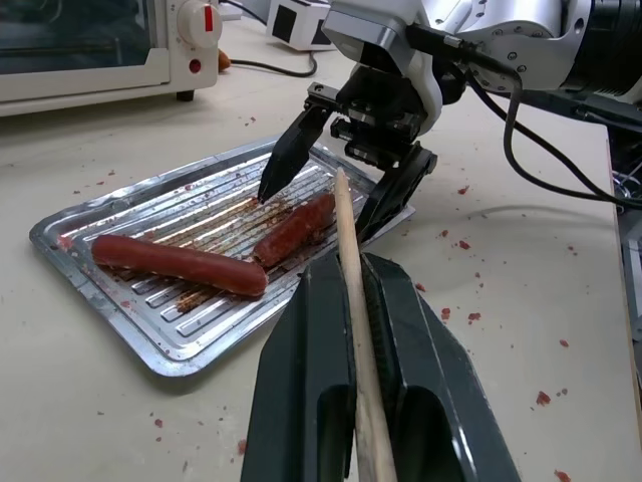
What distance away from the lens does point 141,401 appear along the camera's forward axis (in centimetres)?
15.4

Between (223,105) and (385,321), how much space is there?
41.2cm

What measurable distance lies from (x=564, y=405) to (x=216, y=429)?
0.546 feet

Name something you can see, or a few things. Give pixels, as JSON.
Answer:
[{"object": "wooden skewer", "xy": [353, 312]}]

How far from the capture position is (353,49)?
0.21 meters

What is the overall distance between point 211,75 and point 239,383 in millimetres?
340

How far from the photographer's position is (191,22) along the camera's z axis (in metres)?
0.35

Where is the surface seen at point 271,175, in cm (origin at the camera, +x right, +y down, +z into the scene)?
(-3.1, -4.4, 25.7)

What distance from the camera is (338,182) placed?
153mm

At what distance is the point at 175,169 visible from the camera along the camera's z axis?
0.29 metres

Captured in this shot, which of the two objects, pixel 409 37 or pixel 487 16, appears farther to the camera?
pixel 487 16

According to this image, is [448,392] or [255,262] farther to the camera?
[255,262]

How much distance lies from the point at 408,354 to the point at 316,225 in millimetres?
197

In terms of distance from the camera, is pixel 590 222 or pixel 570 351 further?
pixel 590 222

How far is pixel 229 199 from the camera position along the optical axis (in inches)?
11.20

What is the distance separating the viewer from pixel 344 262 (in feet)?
0.31

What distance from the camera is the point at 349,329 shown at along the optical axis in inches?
2.72

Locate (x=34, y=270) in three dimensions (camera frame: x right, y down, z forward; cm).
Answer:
(-14.2, 1.4, 19.6)
